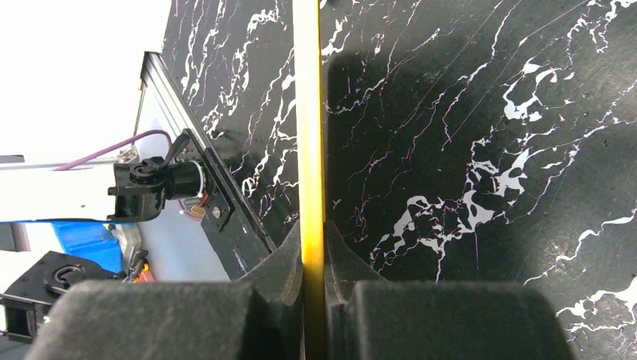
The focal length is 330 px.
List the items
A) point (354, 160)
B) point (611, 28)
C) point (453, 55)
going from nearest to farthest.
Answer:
point (611, 28) < point (453, 55) < point (354, 160)

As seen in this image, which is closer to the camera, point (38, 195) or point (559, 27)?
point (559, 27)

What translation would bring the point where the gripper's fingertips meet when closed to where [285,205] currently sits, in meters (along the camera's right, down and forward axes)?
(-0.037, 0.011, 0.280)

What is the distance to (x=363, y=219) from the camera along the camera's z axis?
13.49 inches

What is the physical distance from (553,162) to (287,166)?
0.28 m

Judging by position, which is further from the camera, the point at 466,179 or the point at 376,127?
the point at 376,127

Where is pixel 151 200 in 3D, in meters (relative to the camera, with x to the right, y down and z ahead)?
(-0.251, 0.026, 0.485)

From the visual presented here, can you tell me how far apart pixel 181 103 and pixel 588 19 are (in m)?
0.59

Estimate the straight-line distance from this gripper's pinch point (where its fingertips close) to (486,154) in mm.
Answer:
177

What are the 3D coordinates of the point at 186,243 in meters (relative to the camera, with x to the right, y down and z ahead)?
(-0.269, 0.122, 0.661)

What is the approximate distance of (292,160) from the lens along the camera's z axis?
1.339 feet

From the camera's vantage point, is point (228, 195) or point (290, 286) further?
point (228, 195)

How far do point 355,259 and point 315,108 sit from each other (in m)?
0.04

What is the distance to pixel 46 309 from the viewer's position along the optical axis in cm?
27.8

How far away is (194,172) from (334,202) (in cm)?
28.5

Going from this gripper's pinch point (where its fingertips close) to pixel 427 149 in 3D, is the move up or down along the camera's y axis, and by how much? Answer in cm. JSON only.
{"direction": "up", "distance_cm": 4.7}

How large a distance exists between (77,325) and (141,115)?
0.84 meters

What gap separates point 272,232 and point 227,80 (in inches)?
9.41

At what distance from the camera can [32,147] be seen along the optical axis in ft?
2.27

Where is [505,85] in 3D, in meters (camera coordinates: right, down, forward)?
(0.137, -0.072, 0.237)

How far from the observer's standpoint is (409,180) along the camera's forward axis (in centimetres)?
30.0

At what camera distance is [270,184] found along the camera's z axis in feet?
1.46

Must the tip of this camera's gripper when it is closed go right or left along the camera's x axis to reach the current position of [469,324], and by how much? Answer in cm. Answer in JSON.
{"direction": "right", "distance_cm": 2.3}

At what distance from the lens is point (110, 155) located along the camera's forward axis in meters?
0.78

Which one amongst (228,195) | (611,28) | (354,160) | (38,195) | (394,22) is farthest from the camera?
(228,195)

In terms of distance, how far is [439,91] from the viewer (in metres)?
0.27

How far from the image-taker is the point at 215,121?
52.5 cm
